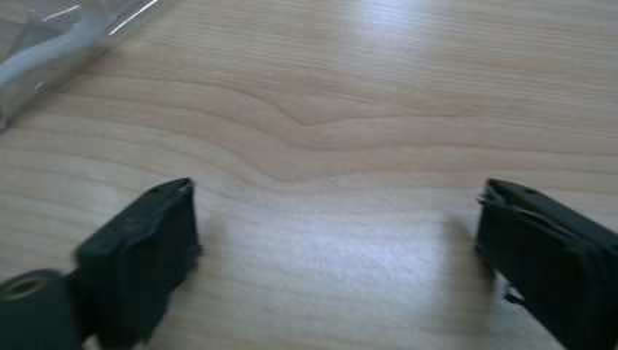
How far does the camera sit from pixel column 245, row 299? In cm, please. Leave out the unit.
8.8
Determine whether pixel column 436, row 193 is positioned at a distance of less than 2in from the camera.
No
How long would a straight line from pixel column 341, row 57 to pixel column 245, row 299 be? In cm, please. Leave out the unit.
9.7
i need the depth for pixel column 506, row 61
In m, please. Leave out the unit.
0.129
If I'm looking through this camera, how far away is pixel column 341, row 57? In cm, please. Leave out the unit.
12.9
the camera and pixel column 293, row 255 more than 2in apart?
Yes
